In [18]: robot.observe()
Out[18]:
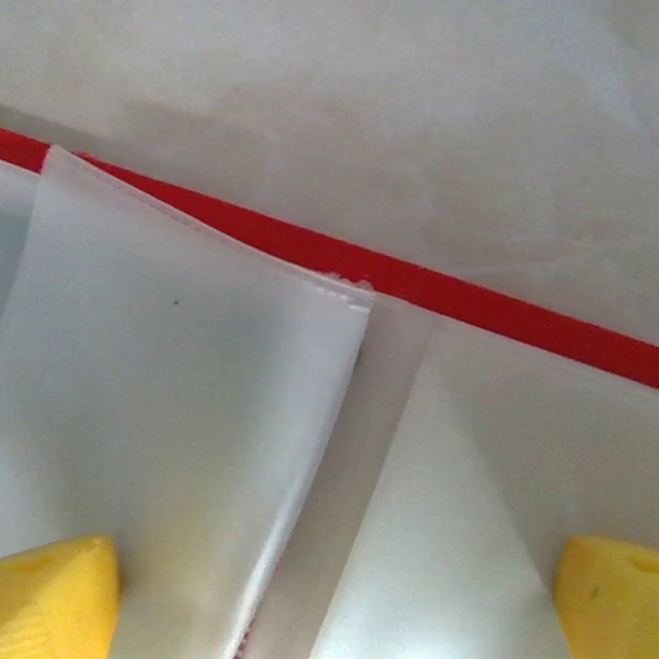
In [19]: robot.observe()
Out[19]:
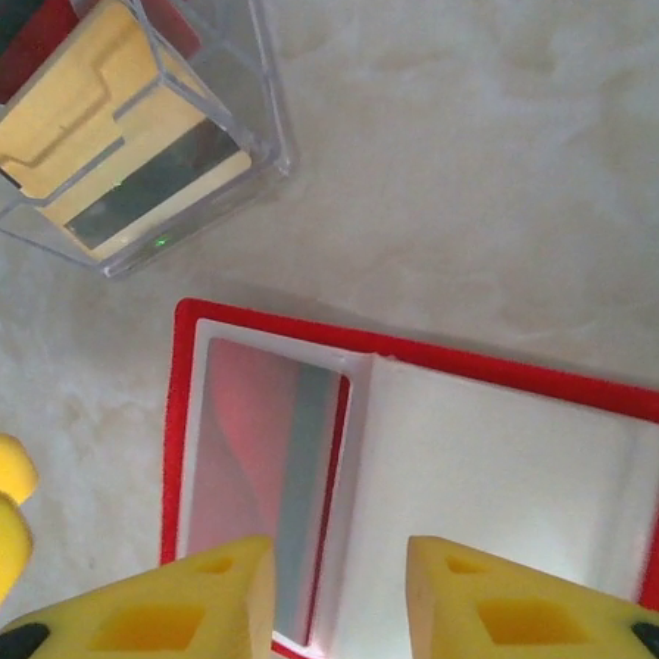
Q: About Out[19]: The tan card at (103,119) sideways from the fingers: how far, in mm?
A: Around 72 millimeters left.
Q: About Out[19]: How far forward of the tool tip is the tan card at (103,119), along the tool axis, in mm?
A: 120 millimeters forward.
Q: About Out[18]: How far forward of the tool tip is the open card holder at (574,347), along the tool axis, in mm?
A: 12 millimeters or so.
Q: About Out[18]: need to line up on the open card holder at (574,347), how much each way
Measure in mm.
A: Translate 36 millimeters right and 33 millimeters up.
